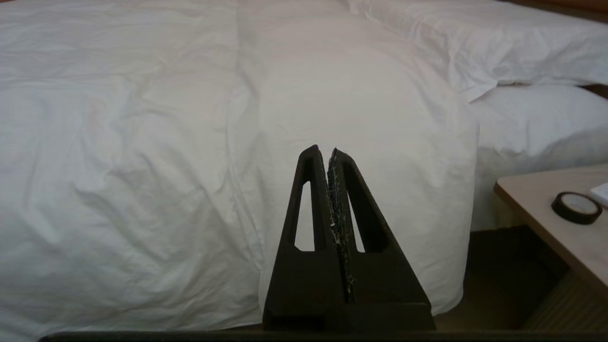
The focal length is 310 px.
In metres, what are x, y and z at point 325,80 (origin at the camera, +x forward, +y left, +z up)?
(0.520, -0.039, 0.153)

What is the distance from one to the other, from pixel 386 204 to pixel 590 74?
0.61 metres

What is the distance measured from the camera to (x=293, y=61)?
564mm

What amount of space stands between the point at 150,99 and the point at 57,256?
28.7 centimetres

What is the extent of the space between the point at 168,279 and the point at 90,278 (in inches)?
4.42

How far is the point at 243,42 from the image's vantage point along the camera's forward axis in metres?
0.78

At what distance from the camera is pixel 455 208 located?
46.4 cm

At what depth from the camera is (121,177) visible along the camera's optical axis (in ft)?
1.55

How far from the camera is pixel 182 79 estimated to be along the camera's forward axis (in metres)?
0.61

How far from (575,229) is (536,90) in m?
0.34

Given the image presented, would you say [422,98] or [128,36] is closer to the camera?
[422,98]

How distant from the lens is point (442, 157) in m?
0.46

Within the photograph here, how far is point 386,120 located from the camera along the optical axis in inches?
18.70

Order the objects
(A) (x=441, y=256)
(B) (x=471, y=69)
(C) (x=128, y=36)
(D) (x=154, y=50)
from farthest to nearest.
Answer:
(C) (x=128, y=36)
(D) (x=154, y=50)
(B) (x=471, y=69)
(A) (x=441, y=256)

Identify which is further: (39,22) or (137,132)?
(39,22)

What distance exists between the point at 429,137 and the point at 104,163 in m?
0.50

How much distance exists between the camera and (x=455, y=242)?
473 mm

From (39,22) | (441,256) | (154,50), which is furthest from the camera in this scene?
(39,22)

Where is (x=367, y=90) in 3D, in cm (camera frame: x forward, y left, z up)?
(50.4, -10.8, 13.2)

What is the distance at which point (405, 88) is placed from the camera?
0.51 meters

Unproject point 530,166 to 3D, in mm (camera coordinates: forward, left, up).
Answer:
(576, -434, 7)

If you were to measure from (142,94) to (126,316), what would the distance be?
39.4cm
